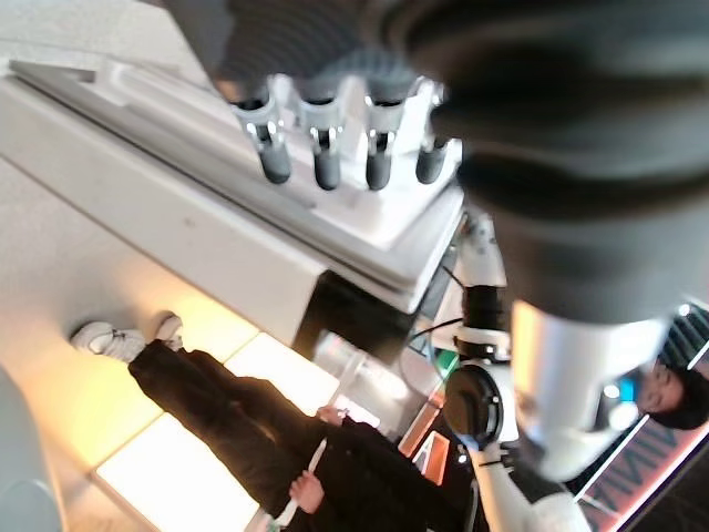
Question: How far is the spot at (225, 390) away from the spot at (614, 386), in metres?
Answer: Estimated: 1.373 m.

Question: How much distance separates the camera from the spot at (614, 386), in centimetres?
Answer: About 9.3 cm from the camera.

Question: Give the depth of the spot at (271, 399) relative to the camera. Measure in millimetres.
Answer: Around 1297 mm.

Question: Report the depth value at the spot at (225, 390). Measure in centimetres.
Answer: Looks like 128.7 cm.

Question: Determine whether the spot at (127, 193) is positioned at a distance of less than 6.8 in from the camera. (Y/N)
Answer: N

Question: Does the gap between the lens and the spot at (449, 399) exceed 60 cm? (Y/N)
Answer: N

